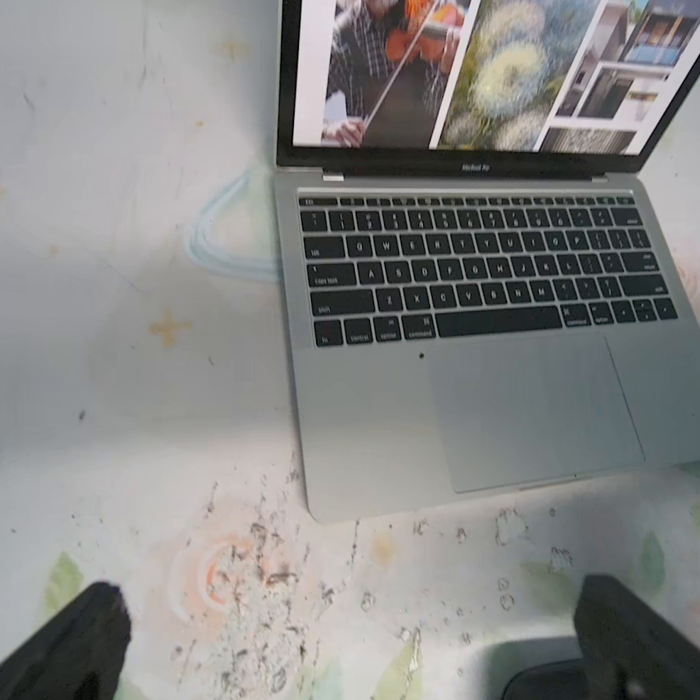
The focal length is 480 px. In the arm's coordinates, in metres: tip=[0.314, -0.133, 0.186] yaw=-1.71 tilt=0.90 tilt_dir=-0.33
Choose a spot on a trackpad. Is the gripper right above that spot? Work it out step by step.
Trackpad: at (534, 419)
Spot straight below the gripper: (276, 553)
Error right in the image ≈ 0.160 m
Error up in the image ≈ 0.072 m
Image right, in the arm's axes = (cos(yaw), sin(yaw)) = (cos(-1.71), sin(-1.71)) = (-0.139, -0.990)
Image up, in the arm's axes = (-sin(yaw), cos(yaw)) = (0.990, -0.139)
Move = error right * image right + error up * image up = 0.160 * (-0.139, -0.990) + 0.072 * (0.990, -0.139) = (0.049, -0.168) m
Goal = tip + move = (0.314, -0.133) + (0.049, -0.168) = (0.363, -0.301) m
Distance to move = sqrt(0.049^2 + (-0.168)^2) = 0.175 m
Lined up (within 0.02 m)? 0.175 >= 0.02, so no
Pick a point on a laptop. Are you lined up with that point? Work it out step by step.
Laptop: at (511, 3)
Spot straight below the gripper: (276, 553)
Error right in the image ≈ 0.108 m
Error up in the image ≈ 0.275 m
Image right, in the arm's axes = (cos(yaw), sin(yaw)) = (cos(-1.71), sin(-1.71)) = (-0.139, -0.990)
Image up, in the arm's axes = (-sin(yaw), cos(yaw)) = (0.990, -0.139)
Move = error right * image right + error up * image up = 0.108 * (-0.139, -0.990) + 0.275 * (0.990, -0.139) = (0.257, -0.145) m
Goal = tip + move = (0.314, -0.133) + (0.257, -0.145) = (0.571, -0.278) m
Distance to move = sqrt(0.257^2 + (-0.145)^2) = 0.295 m
Lined up (within 0.02 m)? 0.295 >= 0.02, so no
